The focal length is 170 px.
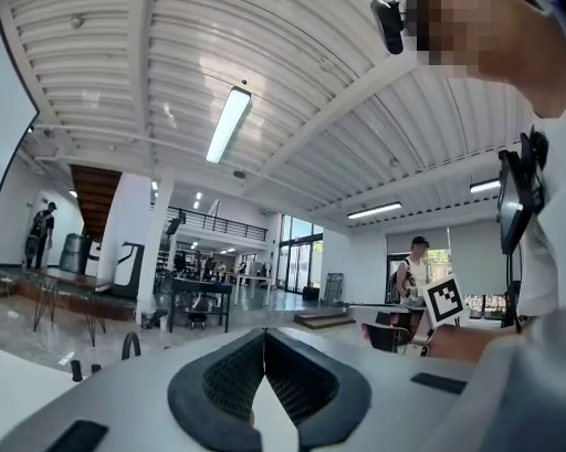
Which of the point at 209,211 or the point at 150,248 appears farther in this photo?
the point at 209,211

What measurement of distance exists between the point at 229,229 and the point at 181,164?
2526 mm

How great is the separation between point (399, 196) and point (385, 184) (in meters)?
0.72

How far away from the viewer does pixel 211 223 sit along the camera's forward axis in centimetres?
488.5

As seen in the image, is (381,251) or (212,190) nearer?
(212,190)

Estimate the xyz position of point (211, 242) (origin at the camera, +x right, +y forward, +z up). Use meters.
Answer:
(-2.207, 4.864, -0.490)

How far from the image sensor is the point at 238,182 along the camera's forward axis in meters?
3.48

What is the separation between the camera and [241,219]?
5.17m

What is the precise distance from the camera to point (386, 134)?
1.93 metres

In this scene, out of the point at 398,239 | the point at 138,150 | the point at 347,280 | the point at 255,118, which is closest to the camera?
the point at 255,118

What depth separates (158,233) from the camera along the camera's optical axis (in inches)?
99.04

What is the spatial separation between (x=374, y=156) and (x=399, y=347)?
108.76 inches

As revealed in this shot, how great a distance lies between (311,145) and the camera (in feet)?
7.68

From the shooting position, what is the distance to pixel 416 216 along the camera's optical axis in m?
4.02

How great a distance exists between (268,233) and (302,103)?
13.595ft

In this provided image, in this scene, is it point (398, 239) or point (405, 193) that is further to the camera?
point (398, 239)

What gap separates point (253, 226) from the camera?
5.32m

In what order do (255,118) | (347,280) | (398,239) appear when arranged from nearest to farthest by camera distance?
(255,118) → (398,239) → (347,280)

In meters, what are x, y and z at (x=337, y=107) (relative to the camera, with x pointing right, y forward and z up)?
(0.576, 1.541, 1.214)

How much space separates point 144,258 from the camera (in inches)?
89.23

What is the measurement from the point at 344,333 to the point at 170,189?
184.94 inches

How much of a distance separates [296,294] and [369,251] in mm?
2652

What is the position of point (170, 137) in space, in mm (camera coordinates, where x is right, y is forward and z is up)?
(-1672, 2121, 1424)
